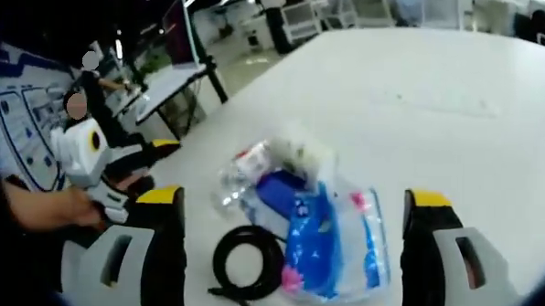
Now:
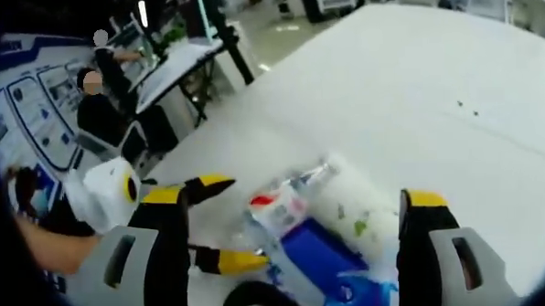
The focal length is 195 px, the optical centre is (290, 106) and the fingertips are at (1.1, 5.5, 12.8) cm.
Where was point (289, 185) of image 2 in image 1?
[260, 144]
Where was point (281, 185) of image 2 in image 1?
[253, 145]
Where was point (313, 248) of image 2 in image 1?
[279, 190]
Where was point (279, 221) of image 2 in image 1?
[252, 167]
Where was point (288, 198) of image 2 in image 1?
[257, 150]
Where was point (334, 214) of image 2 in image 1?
[294, 154]
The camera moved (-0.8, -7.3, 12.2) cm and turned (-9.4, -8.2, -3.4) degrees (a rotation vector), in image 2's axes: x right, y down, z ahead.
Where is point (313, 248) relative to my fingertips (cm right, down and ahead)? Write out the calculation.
In image 1: (279, 190)
Lens distortion: too large to triangulate
Depth ≈ 16.5 cm
Right of the camera ≈ 2.4 cm
Down from the camera ≈ 15.2 cm
From the fingertips = (right, down, depth) - fingertips = (2.4, 15.2, 16.5) - (1.1, 5.5, 12.8) = (1.3, 9.7, 3.7) cm
Between the fingers? no
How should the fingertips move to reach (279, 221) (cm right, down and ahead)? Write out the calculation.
In image 1: (252, 167)
Lens distortion: too large to triangulate
Depth ≈ 16.8 cm
Right of the camera ≈ -1.1 cm
Down from the camera ≈ 11.4 cm
From the fingertips = (right, down, depth) - fingertips = (-1.1, 11.4, 16.8) - (1.1, 5.5, 12.8) = (-2.2, 5.9, 4.0) cm
Between the fingers? no
